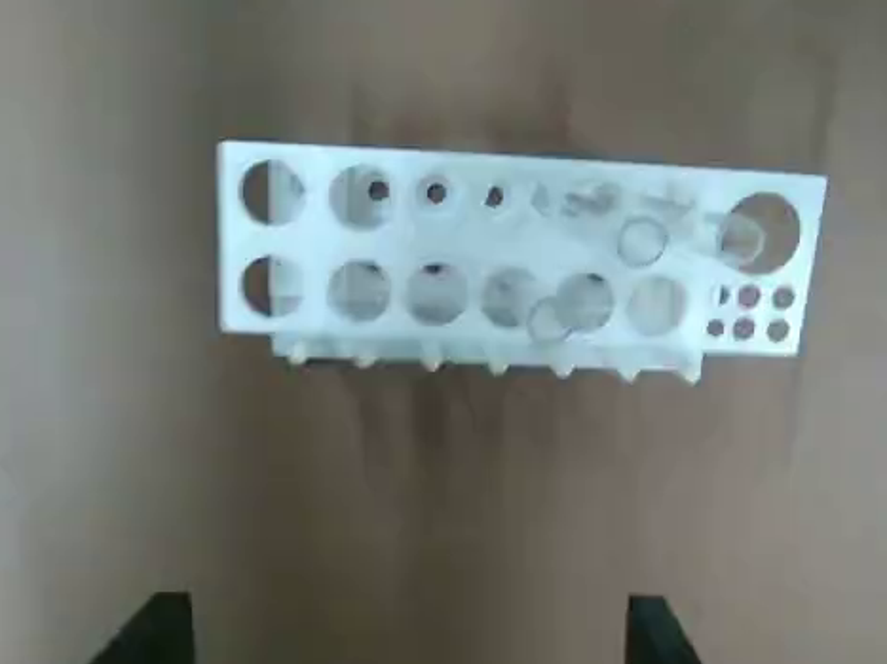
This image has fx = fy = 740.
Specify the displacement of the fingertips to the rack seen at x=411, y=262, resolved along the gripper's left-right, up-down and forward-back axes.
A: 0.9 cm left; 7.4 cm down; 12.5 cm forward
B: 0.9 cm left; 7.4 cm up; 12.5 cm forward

B

